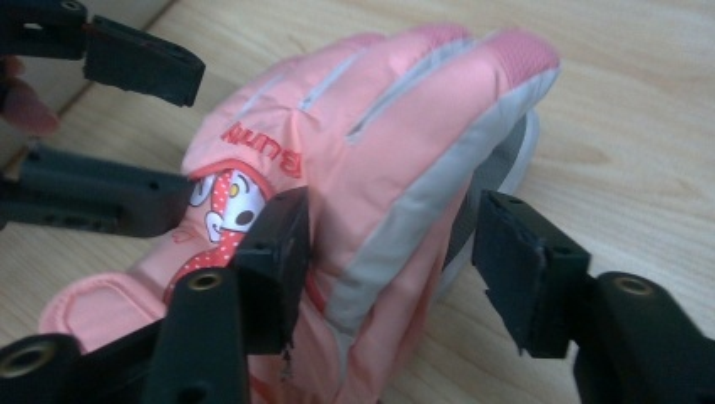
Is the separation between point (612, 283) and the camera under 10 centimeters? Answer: Yes
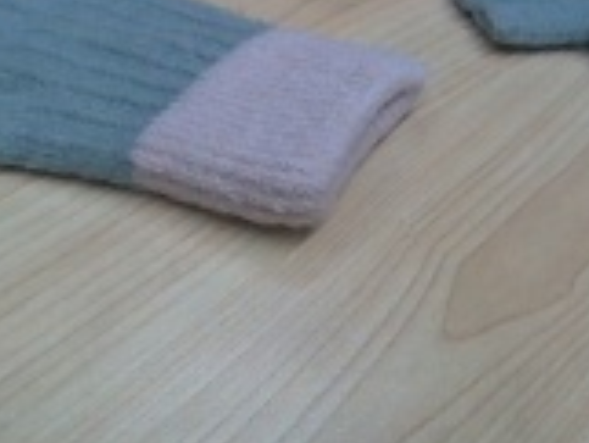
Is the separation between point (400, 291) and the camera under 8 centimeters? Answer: No
